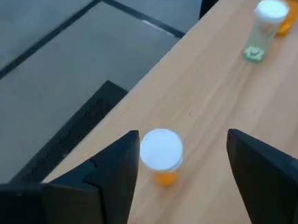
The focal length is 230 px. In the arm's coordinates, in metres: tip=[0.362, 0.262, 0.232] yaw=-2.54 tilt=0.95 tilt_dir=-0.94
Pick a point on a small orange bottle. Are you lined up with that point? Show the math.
Small orange bottle: pixel (162, 156)
Where the gripper would land if lowered vertically: (180, 160)
Offset right in the picture ≈ -0.011 m
Offset up in the picture ≈ 0.003 m
Picture right, in the arm's axes = (cos(yaw), sin(yaw)) = (cos(-2.54), sin(-2.54)) = (-0.824, -0.566)
Picture up, in the arm's axes = (-sin(yaw), cos(yaw)) = (0.566, -0.824)
Move = offset right · picture right + offset up · picture up = -0.011 · (-0.824, -0.566) + 0.003 · (0.566, -0.824) = (0.011, 0.004) m
Goal = tip + move = (0.362, 0.262) + (0.011, 0.004) = (0.373, 0.266) m
Distance to move = √(0.011² + 0.004²) = 0.012 m
Lined up (within 0.02 m)? 0.012 < 0.02, so yes
